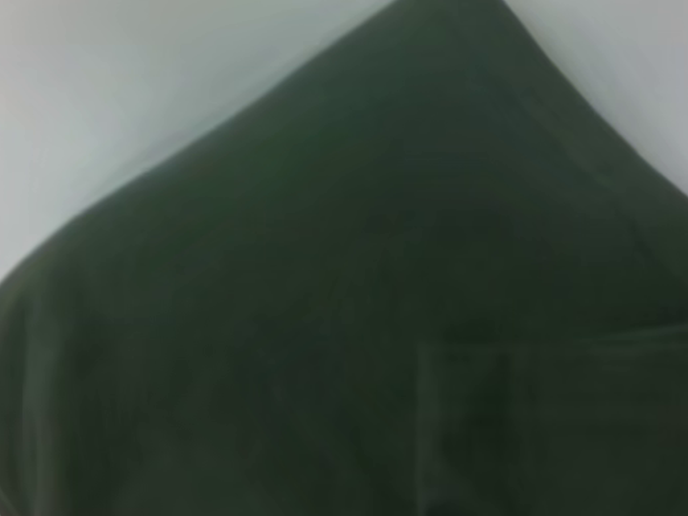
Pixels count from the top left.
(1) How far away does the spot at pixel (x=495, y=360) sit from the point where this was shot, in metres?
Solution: 0.223 metres, roughly.
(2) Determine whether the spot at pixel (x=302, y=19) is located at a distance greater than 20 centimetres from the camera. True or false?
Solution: True
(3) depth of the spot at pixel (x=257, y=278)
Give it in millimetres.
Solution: Looks like 238 millimetres.
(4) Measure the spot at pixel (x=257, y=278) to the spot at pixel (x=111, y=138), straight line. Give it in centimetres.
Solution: Looks like 10.8 centimetres.
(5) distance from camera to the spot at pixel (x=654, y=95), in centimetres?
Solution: Roughly 26.1 centimetres.
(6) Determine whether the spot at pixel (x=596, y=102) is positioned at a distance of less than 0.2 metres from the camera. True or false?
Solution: False
